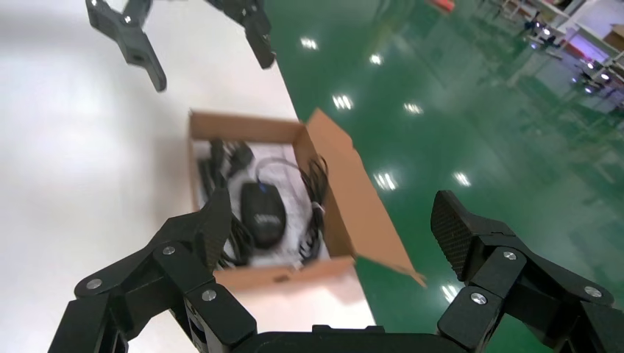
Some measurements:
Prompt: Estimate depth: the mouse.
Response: ~0.391 m

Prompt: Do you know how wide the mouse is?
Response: ~0.055 m

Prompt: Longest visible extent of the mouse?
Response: ~0.084 m

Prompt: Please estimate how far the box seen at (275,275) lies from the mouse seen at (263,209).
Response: ~0.086 m

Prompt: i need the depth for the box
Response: ~0.340 m

